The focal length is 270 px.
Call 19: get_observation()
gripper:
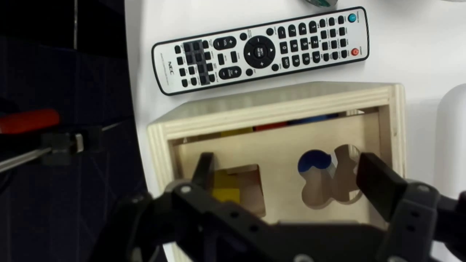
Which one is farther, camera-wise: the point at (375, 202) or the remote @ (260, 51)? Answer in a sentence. The remote @ (260, 51) is deeper.
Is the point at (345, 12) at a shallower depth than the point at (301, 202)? No.
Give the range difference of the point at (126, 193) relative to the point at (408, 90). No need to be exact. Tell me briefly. Roughly 0.72 meters farther from the camera.
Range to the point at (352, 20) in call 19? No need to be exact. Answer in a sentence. The point at (352, 20) in call 19 sits about 0.25 meters away.
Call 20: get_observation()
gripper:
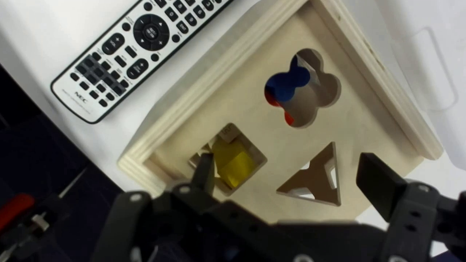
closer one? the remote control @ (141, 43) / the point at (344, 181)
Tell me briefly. The point at (344, 181).
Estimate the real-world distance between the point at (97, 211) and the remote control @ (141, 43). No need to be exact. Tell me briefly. About 0.97 meters apart.
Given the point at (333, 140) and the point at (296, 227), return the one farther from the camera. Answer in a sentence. That's the point at (333, 140).
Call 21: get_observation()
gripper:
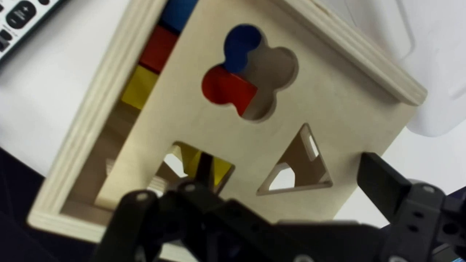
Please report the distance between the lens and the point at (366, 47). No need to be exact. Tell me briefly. About 0.13 meters from the camera.
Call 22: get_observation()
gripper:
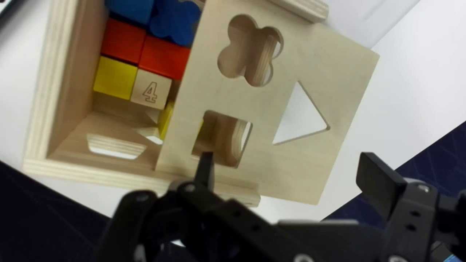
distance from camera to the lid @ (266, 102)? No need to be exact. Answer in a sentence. It's about 0.17 meters away.
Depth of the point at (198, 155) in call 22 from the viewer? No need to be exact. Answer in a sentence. The camera is 0.17 meters from the point at (198, 155) in call 22.
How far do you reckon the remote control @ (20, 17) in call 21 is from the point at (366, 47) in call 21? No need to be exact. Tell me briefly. Somewhere around 0.21 meters.
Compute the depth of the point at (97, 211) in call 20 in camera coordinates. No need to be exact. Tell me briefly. About 1.00 meters.
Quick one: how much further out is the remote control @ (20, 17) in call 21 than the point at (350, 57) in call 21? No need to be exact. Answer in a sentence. My estimate is 0.04 meters.
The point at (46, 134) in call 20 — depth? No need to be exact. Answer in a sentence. I'd estimate 0.91 meters.
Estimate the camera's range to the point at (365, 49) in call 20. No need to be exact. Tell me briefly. 0.13 meters from the camera.
